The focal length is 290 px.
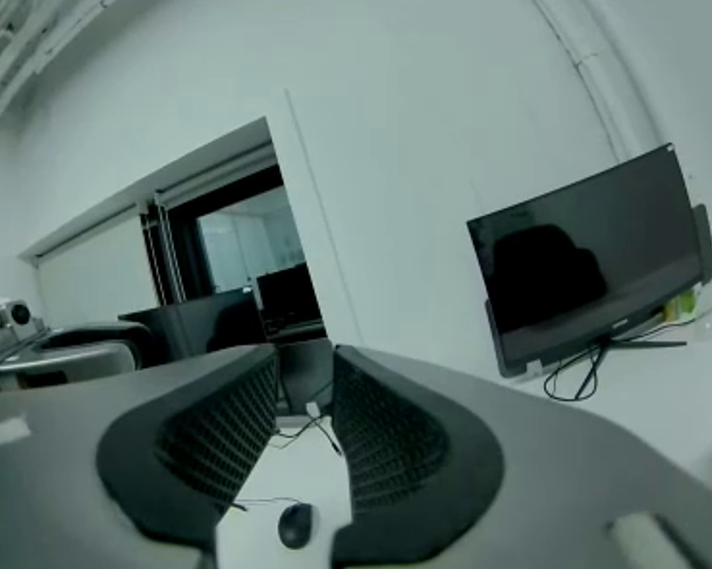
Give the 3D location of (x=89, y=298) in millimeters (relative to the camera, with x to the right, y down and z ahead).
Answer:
(-1542, 173, 1323)

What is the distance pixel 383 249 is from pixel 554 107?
0.741 meters

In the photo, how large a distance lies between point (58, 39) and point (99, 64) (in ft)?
0.964

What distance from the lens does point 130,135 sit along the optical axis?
970 mm

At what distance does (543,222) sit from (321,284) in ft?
2.097

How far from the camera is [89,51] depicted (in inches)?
37.11

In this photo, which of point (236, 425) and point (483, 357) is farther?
point (483, 357)

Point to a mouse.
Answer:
(294, 525)

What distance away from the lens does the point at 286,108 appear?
86.2cm

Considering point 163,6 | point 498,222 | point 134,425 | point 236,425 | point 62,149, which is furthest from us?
point 62,149

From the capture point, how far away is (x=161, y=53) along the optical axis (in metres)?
0.886

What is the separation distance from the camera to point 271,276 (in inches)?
47.74

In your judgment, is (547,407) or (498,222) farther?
(498,222)

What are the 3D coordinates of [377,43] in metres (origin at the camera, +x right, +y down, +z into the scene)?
(0.107, -0.816, 0.791)

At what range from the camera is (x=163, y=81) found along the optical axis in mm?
908

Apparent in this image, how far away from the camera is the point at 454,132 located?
2.698 feet

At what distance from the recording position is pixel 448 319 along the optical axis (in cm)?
92.1

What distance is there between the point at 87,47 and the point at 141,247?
144.9 centimetres
